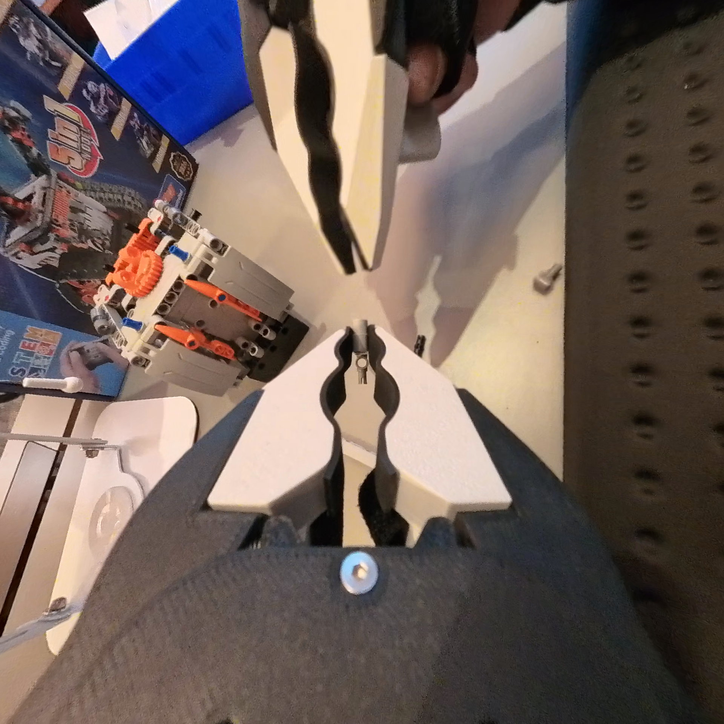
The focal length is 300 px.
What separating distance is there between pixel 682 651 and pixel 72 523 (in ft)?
1.510

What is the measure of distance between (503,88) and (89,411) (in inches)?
20.59

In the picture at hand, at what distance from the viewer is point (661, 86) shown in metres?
0.157

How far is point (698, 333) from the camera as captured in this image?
0.126 meters

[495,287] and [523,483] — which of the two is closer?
[523,483]

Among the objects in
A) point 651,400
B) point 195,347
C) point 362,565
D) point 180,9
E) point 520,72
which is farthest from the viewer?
point 180,9

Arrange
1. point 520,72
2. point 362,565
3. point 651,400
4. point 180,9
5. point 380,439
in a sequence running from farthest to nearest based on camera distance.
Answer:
point 180,9 → point 520,72 → point 651,400 → point 380,439 → point 362,565

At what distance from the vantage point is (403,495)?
0.227 ft

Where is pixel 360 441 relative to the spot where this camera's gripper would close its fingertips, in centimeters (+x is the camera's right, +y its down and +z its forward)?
(-0.1, 6.9, 5.0)

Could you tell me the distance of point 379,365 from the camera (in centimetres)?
10.5

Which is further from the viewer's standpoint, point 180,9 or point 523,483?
point 180,9

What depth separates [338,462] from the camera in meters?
0.072

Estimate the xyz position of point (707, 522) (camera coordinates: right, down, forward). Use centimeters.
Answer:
(12.6, 5.9, 11.1)

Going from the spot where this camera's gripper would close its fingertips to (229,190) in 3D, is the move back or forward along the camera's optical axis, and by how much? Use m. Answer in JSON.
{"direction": "forward", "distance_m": 0.202}

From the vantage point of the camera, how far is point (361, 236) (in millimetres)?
119

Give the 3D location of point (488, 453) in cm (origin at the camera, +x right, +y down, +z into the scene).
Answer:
(3.1, 2.2, 7.4)

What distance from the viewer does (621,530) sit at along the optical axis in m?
0.121

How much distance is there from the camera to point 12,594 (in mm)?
340

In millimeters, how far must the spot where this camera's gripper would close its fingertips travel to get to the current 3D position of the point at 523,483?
101

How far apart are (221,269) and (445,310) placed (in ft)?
0.457

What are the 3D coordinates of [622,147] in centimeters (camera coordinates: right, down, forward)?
(13.5, -11.1, 15.8)

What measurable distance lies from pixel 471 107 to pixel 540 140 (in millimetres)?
68

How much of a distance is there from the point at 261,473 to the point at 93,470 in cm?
37.0

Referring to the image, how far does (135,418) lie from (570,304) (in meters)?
0.385

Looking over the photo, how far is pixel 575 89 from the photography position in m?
0.182

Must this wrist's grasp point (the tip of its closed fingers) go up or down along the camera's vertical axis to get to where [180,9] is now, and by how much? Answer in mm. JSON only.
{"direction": "up", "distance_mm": 322}

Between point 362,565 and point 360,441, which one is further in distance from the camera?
point 360,441
